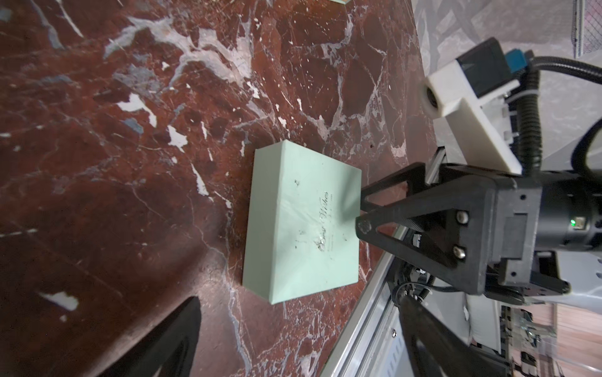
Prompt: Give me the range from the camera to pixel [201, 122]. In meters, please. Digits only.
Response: 0.131

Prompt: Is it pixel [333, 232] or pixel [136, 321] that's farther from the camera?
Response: pixel [333, 232]

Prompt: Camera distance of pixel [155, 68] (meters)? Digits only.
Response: 0.115

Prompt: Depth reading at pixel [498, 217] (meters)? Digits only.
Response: 0.122

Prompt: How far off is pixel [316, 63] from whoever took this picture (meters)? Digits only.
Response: 0.210

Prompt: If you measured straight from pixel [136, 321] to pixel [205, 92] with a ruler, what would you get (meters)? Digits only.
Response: 0.124

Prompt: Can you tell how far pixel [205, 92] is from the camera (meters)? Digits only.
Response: 0.134

